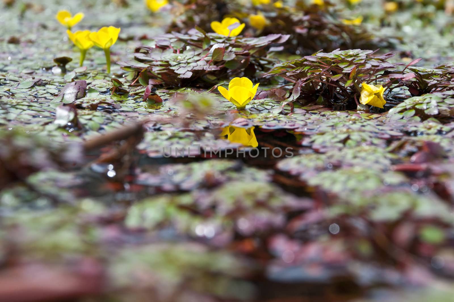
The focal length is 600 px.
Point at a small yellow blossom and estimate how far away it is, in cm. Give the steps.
Position in the image: (105, 41)
Edge pixels: (105, 26), (107, 72)
Size in the image = √((107 - 105)² + (72 - 26)²) = 46 px
True size ≈ 3.1 cm
Distance = focal length · true size / size in the image = 600 · 3.1 / 46 = 40.4 cm
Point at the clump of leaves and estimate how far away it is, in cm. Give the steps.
Position in the image: (202, 57)
Edge pixels: (121, 64), (287, 38)
Size in the image = √((287 - 121)² + (64 - 38)²) = 168 px
True size ≈ 11.4 cm
Distance = focal length · true size / size in the image = 600 · 11.4 / 168 = 40.7 cm
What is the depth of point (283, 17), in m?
0.493
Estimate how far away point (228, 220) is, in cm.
26.3
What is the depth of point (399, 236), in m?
0.252
